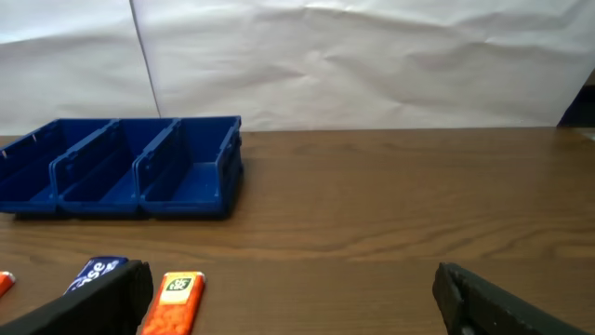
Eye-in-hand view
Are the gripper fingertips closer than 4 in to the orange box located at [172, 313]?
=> nope
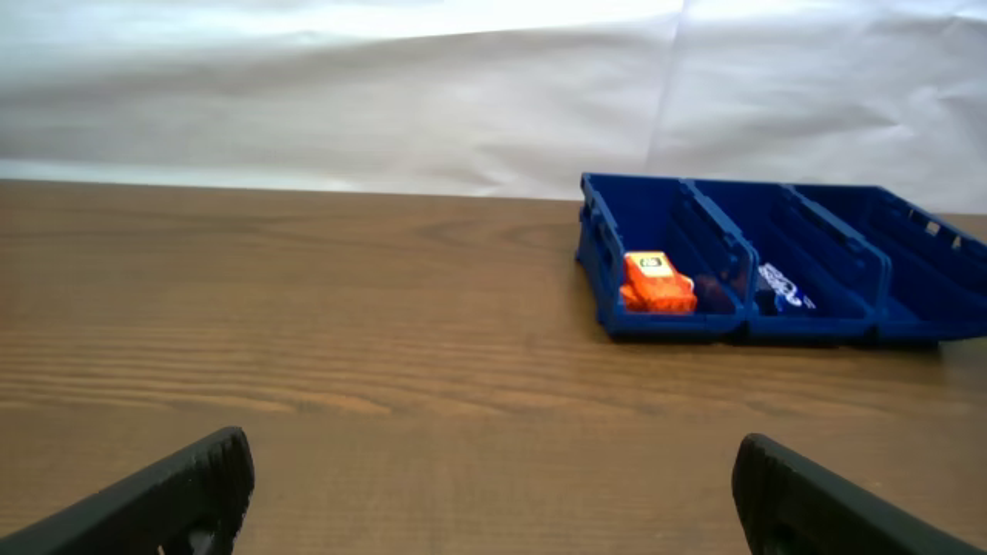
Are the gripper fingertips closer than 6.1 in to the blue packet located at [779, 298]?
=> nope
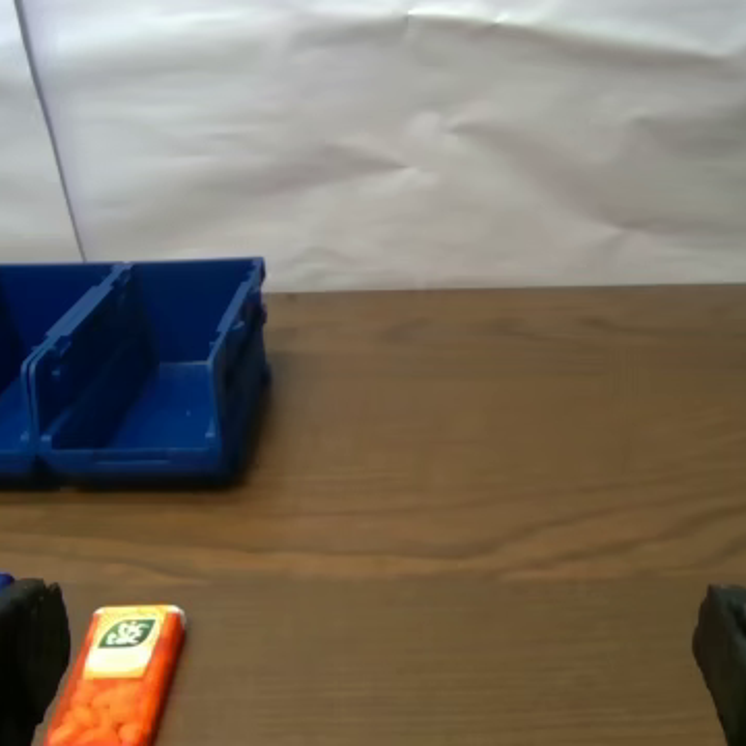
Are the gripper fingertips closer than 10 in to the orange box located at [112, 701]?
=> yep
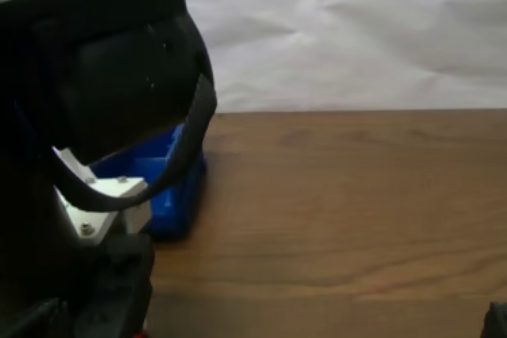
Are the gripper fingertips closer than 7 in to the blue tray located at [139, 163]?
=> nope
